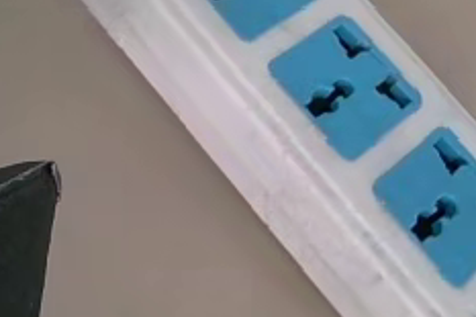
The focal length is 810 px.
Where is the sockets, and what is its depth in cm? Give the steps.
Location: (293, 76)
Endpoints: (307, 37), (388, 134)
Size in pixels = sqrt((388 - 307)^2 + (134 - 37)^2) = 126 px
True size: about 3.8 cm
Depth = focal length * true size / size in pixels = 810 * 3.8 / 126 = 24.4 cm
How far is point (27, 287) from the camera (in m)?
0.091
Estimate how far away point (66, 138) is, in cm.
24.8
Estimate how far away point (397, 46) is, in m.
0.259
